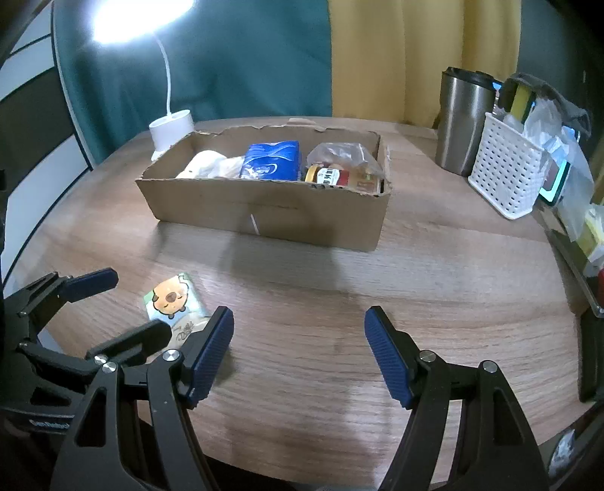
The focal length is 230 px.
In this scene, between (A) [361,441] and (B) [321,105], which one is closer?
(A) [361,441]

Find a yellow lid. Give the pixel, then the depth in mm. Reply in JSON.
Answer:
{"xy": [311, 173], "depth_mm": 188}

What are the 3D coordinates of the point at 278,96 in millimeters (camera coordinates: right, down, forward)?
(-48, -349, 454)

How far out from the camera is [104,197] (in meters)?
0.33

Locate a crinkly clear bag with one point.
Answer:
(342,153)

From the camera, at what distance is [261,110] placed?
1.613 feet

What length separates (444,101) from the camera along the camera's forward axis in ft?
0.79

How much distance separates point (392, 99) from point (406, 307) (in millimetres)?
452

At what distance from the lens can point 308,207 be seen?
17.9cm

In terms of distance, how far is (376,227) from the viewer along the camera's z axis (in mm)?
178

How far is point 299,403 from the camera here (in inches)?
5.06

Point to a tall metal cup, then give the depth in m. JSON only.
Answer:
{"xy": [463, 121], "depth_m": 0.231}

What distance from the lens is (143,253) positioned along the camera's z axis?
8.85 inches

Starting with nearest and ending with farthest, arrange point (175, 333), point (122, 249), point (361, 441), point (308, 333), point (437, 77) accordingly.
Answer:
1. point (361, 441)
2. point (175, 333)
3. point (308, 333)
4. point (122, 249)
5. point (437, 77)

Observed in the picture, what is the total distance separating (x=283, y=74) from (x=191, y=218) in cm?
39.7

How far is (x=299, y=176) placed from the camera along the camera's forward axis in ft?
0.69

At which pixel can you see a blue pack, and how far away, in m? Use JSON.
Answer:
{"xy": [271, 159], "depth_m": 0.216}

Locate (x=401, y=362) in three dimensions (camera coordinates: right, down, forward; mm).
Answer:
(37, 41, 70)

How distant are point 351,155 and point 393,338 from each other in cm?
17.5

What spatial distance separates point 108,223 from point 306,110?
0.47 metres

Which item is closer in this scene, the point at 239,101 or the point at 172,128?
the point at 172,128
